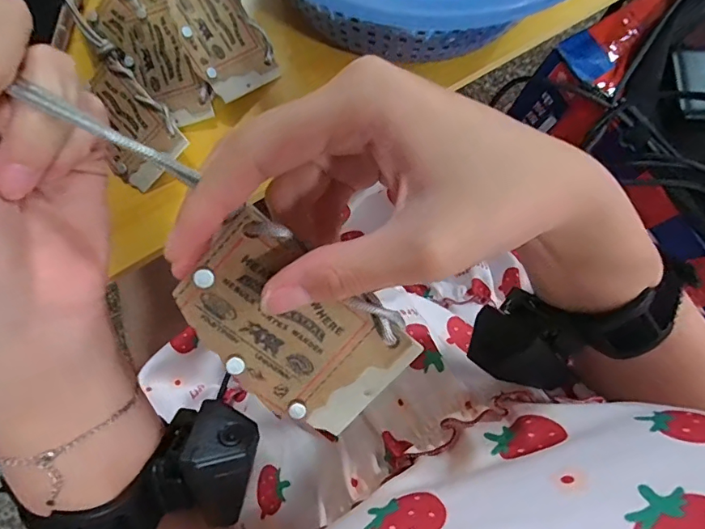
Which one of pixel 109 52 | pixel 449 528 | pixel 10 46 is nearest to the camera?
pixel 10 46

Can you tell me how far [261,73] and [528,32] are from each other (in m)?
0.281

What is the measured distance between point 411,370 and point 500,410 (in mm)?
54

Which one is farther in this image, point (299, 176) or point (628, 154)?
point (628, 154)

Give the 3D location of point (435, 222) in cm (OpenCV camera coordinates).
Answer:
(2.5, -1.3, 14.0)

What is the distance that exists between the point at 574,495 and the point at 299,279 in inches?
4.80

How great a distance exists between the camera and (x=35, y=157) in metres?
0.140

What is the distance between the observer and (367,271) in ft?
0.466

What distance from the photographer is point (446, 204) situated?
14.1 cm

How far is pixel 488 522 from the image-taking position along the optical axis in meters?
0.160

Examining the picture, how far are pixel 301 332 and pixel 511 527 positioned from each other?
0.315 feet

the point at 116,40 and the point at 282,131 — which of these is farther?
the point at 116,40

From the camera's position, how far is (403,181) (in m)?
0.144

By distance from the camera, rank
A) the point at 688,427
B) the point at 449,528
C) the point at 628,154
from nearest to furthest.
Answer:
the point at 449,528
the point at 688,427
the point at 628,154

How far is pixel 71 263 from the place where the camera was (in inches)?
6.12

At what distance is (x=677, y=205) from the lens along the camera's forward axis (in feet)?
1.302

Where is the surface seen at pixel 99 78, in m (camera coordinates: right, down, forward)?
(-0.180, -0.132, 0.328)

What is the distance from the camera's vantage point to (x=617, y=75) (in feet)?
1.370

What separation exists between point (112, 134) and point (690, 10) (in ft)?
1.574

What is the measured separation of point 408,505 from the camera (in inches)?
7.06

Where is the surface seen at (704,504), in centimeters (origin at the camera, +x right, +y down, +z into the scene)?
(11.3, 7.7, 15.0)

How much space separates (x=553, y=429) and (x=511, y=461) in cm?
2.6

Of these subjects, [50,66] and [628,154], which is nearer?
[50,66]
